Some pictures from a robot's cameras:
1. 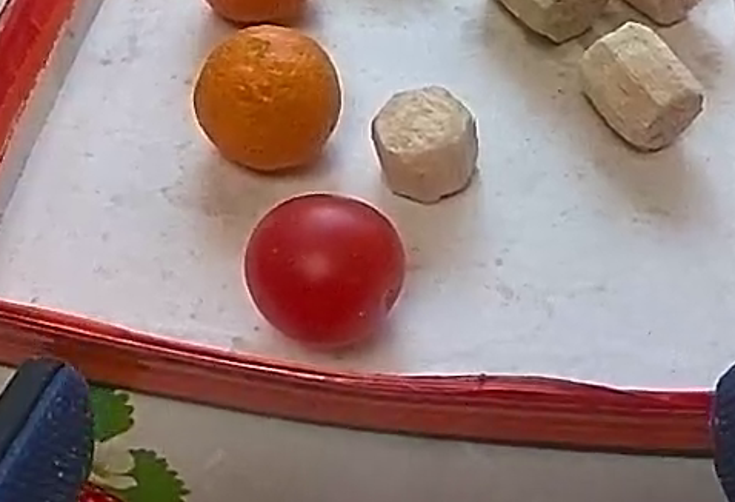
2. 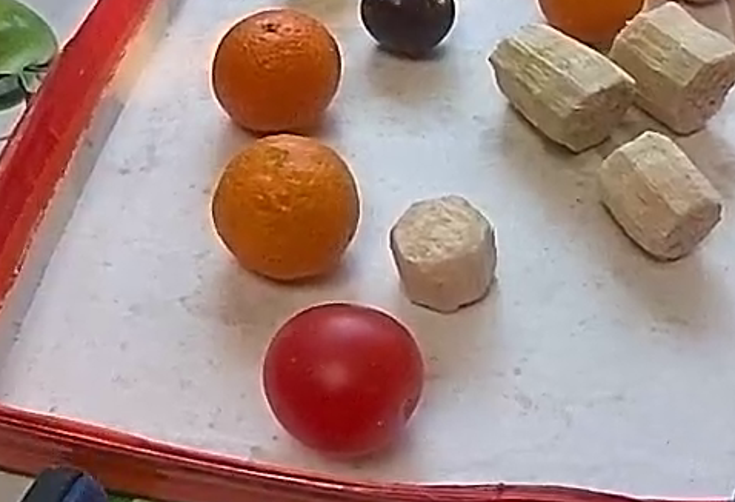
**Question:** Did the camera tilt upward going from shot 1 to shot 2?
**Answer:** Yes.

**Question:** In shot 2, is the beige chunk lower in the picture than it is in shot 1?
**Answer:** Yes.

